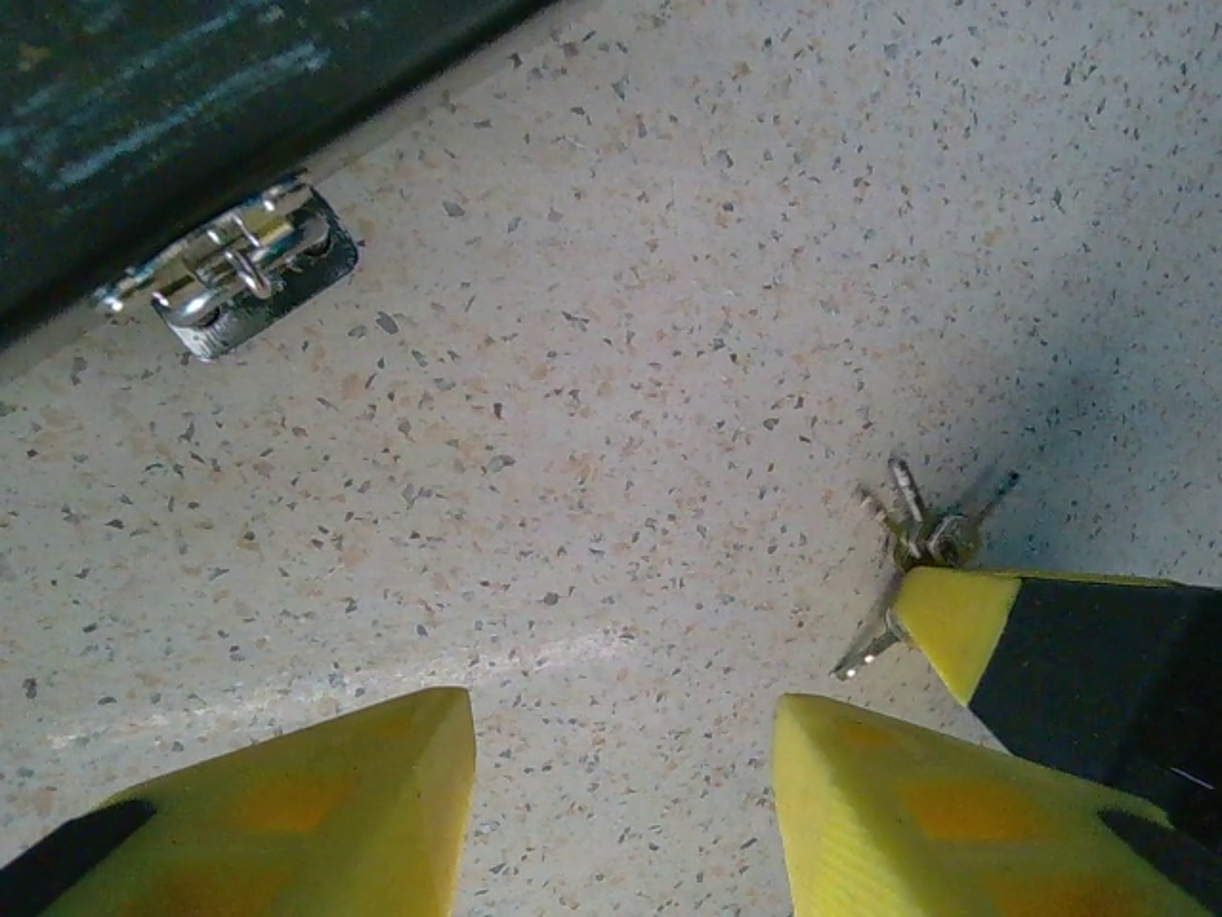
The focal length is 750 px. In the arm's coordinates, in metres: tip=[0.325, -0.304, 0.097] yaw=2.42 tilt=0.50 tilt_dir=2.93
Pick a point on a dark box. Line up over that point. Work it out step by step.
Dark box: pixel (155, 98)
Where the gripper would land: (464, 530)
Gap right in the image ≈ -0.042 m
Gap up in the image ≈ 0.069 m
Image right, in the arm's axes = (cos(yaw), sin(yaw)) = (cos(2.42), sin(2.42)) = (-0.751, 0.661)
Image up, in the arm's axes = (-sin(yaw), cos(yaw)) = (-0.661, -0.751)
Move = gap right · image right + gap up · image up = -0.042 · (-0.751, 0.661) + 0.069 · (-0.661, -0.751) = (-0.014, -0.080) m
Goal = tip + move = (0.325, -0.304) + (-0.014, -0.080) = (0.311, -0.384) m
Length of the move = √((-0.014)² + (-0.080)²) = 0.081 m
Lined up already (within 0.02 m)? 0.081 ≥ 0.02, so no
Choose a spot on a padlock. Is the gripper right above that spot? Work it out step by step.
Padlock: pixel (239, 268)
Where the gripper would land: (464, 530)
Gap right in the image ≈ -0.038 m
Gap up in the image ≈ 0.056 m
Image right, in the arm's axes = (cos(yaw), sin(yaw)) = (cos(2.42), sin(2.42)) = (-0.751, 0.661)
Image up, in the arm's axes = (-sin(yaw), cos(yaw)) = (-0.661, -0.751)
Move = gap right · image right + gap up · image up = -0.038 · (-0.751, 0.661) + 0.056 · (-0.661, -0.751) = (-0.008, -0.067) m
Goal = tip + move = (0.325, -0.304) + (-0.008, -0.067) = (0.317, -0.371) m
Length of the move = √((-0.008)² + (-0.067)²) = 0.067 m
Lined up (within 0.02 m)? 0.067 ≥ 0.02, so no
